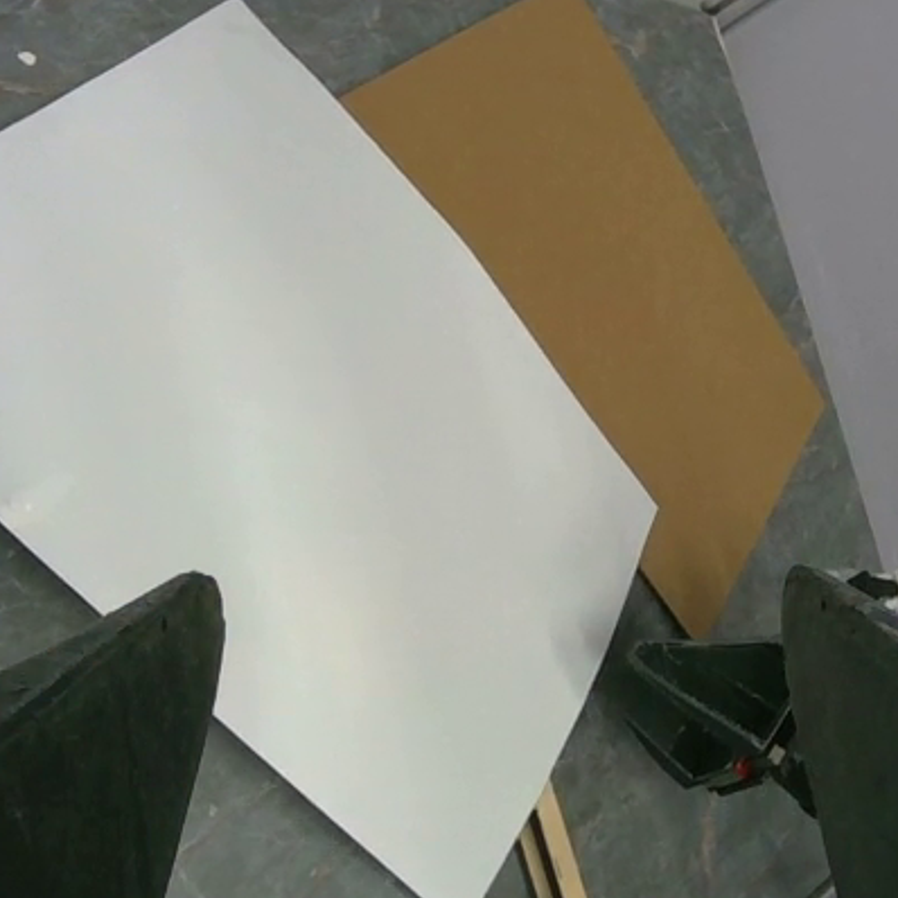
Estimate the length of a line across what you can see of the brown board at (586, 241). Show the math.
Physical size ≈ 40.4 cm
Edges: (455, 36), (764, 521)
Size in the image = √((764 − 455)² + (521 − 36)²) = 575 px
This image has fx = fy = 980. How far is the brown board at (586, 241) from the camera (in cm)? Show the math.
Depth = focal length × physical size ÷ size in the image = 980 × 40.4 ÷ 575 = 68.9 cm
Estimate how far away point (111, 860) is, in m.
0.106
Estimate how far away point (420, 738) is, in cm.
48.0
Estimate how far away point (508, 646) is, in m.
0.532
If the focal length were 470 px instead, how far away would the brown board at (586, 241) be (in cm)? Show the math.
Depth = focal length × physical size ÷ size in the image = 470 × 40.4 ÷ 575 = 33.0 cm
